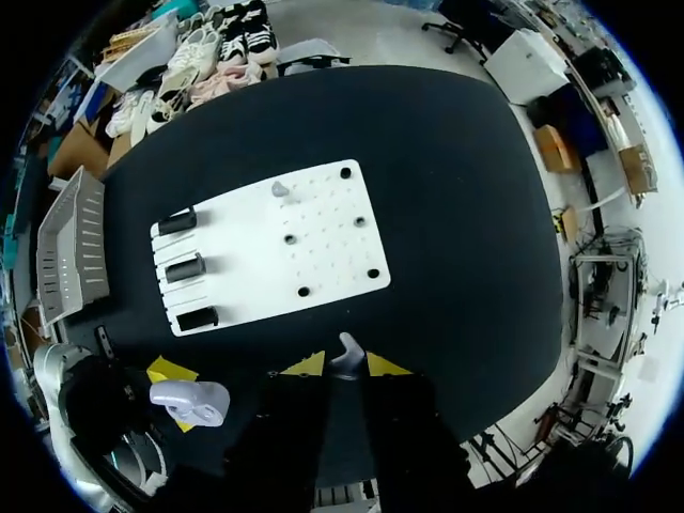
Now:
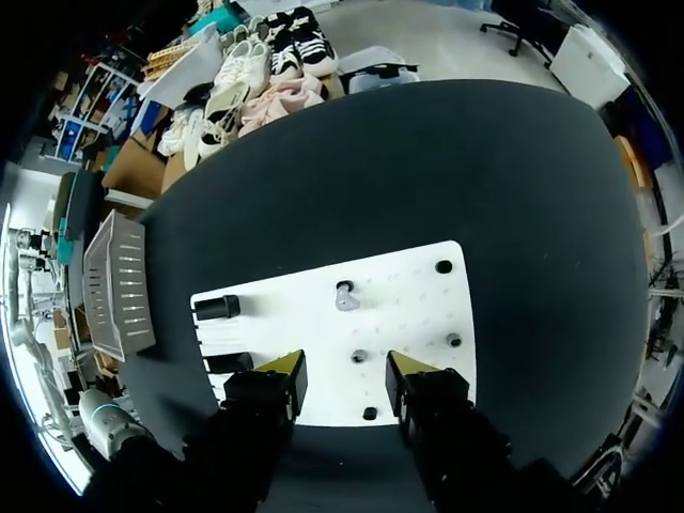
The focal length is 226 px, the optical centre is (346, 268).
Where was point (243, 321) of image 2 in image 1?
[198, 232]
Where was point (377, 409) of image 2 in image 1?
[309, 289]
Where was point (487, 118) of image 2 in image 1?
[386, 89]
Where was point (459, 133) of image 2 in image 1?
[361, 98]
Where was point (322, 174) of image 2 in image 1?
[263, 125]
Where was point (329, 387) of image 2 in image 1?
[268, 273]
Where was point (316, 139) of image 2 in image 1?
[261, 103]
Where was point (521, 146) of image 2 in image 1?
[409, 106]
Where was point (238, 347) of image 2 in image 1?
[192, 257]
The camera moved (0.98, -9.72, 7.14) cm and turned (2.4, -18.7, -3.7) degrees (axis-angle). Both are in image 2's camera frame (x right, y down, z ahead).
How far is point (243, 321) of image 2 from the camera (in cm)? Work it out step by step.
Match in image 1: (198, 232)
Lens distortion: too large to triangulate
Estimated depth ≈ 21.0 cm
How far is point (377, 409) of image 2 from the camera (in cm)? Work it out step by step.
Match in image 1: (309, 289)
Lens distortion: too large to triangulate
Estimated depth ≈ 17.8 cm
